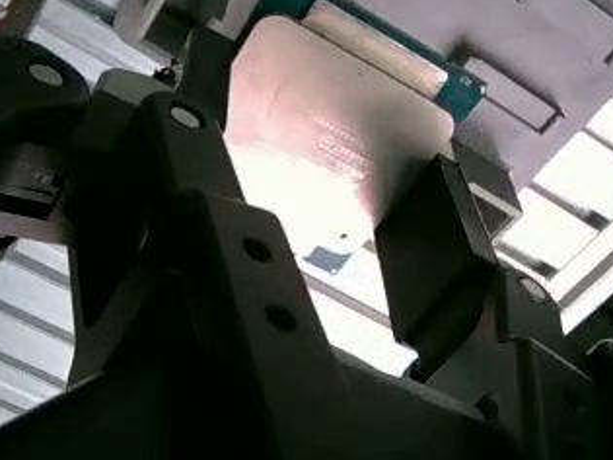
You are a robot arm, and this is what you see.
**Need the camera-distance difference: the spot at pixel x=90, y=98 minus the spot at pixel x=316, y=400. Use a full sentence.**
The extra depth of the spot at pixel x=90, y=98 over the spot at pixel x=316, y=400 is 1.6 inches.

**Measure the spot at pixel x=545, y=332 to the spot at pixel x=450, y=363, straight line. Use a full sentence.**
The Euclidean distance from the spot at pixel x=545, y=332 to the spot at pixel x=450, y=363 measures 0.6 inches.

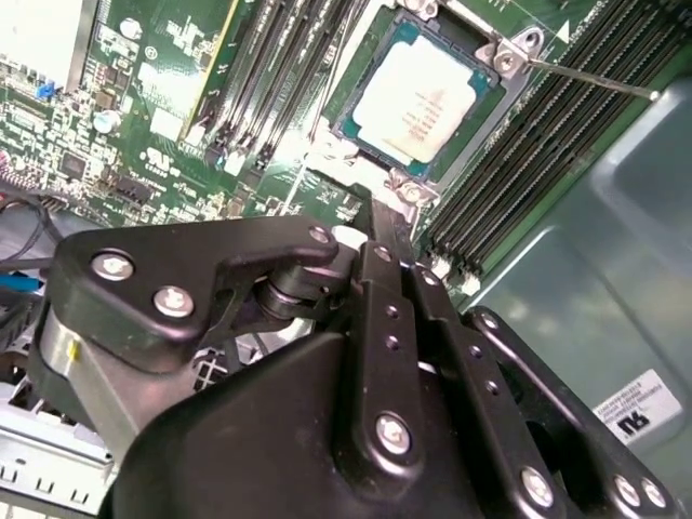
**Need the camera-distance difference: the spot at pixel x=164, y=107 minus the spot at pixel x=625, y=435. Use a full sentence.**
The extra depth of the spot at pixel x=164, y=107 over the spot at pixel x=625, y=435 is 2.6 inches.

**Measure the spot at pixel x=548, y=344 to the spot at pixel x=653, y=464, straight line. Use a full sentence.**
The Euclidean distance from the spot at pixel x=548, y=344 to the spot at pixel x=653, y=464 measures 2.5 inches.

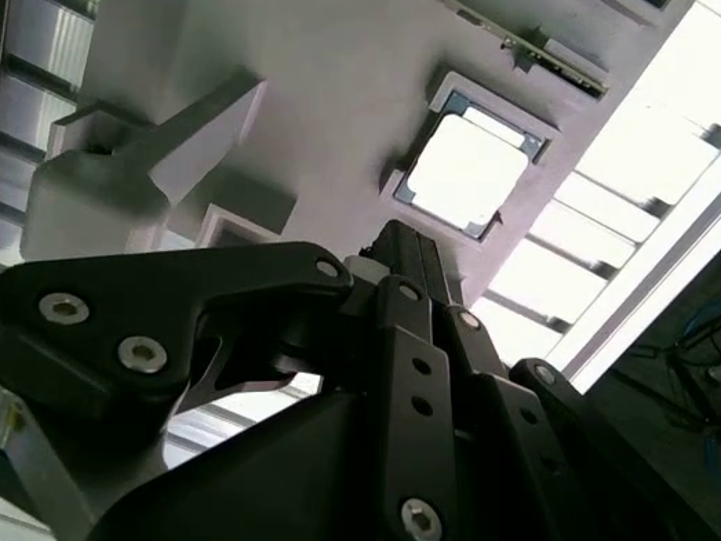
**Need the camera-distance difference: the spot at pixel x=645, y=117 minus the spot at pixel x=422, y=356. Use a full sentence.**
The extra depth of the spot at pixel x=645, y=117 over the spot at pixel x=422, y=356 is 5.8 inches.

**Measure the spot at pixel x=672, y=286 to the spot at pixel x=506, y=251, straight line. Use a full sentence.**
The Euclidean distance from the spot at pixel x=672, y=286 to the spot at pixel x=506, y=251 measures 3.6 inches.

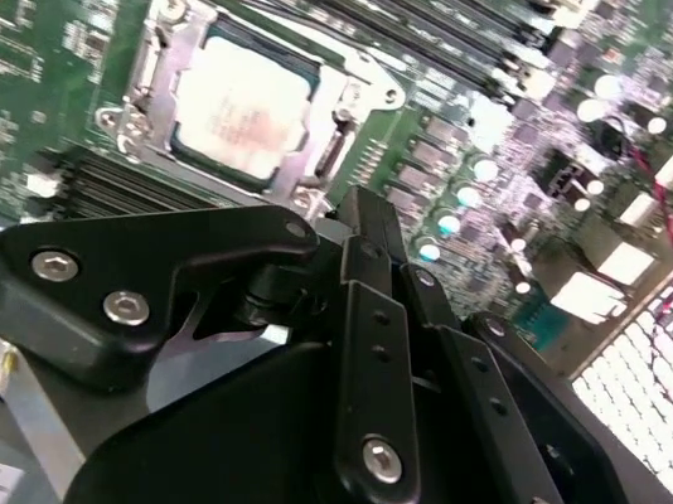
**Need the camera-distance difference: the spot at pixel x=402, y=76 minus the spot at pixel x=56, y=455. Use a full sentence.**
The extra depth of the spot at pixel x=402, y=76 over the spot at pixel x=56, y=455 is 4.5 inches.

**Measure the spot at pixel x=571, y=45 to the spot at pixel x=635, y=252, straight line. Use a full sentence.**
The Euclidean distance from the spot at pixel x=571, y=45 to the spot at pixel x=635, y=252 measures 3.1 inches.

